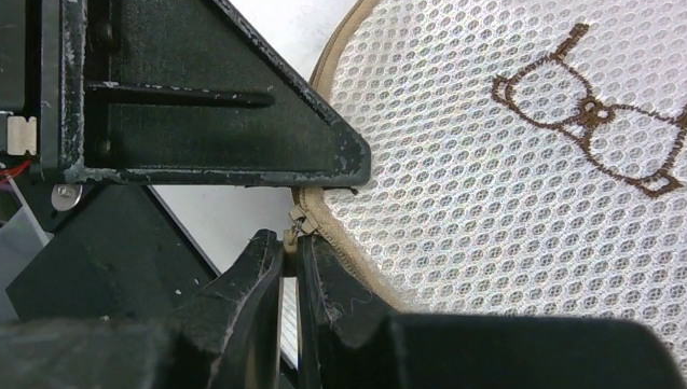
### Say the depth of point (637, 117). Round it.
13cm

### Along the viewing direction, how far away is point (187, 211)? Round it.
32cm

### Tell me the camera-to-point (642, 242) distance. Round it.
13cm

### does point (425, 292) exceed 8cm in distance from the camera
yes

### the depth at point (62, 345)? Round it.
3cm

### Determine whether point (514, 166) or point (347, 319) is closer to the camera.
point (347, 319)

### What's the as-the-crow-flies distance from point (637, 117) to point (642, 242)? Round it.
3cm

